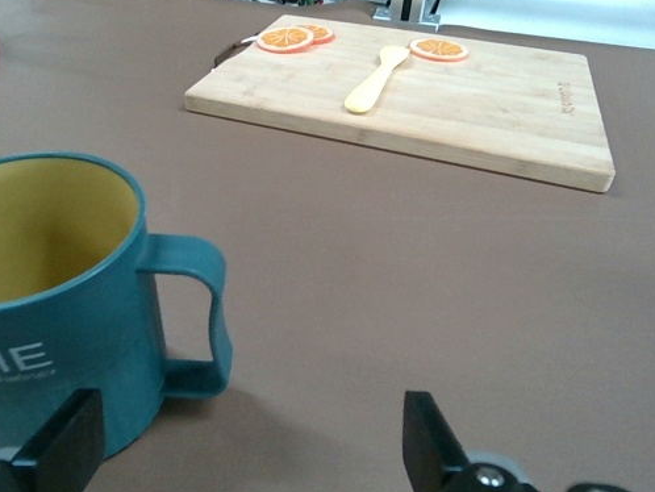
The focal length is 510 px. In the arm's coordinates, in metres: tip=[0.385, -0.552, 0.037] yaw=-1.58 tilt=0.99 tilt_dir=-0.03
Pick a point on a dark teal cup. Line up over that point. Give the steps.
Dark teal cup: pixel (20, 265)
Where the gripper would land: (256, 487)
Error right in the picture ≈ -0.102 m
Error up in the picture ≈ 0.070 m
Picture right, in the arm's axes = (cos(yaw), sin(yaw)) = (cos(-1.58), sin(-1.58)) = (-0.009, -1.000)
Picture up, in the arm's axes = (-sin(yaw), cos(yaw)) = (1.000, -0.009)
Move = error right · picture right + error up · picture up = -0.102 · (-0.009, -1.000) + 0.070 · (1.000, -0.009) = (0.071, 0.101) m
Target = tip + move = (0.385, -0.552) + (0.071, 0.101) = (0.456, -0.451) m
Length of the move = √(0.071² + 0.101²) = 0.123 m
Lined up before the move (within 0.02 m)? 0.123 ≥ 0.02, so no
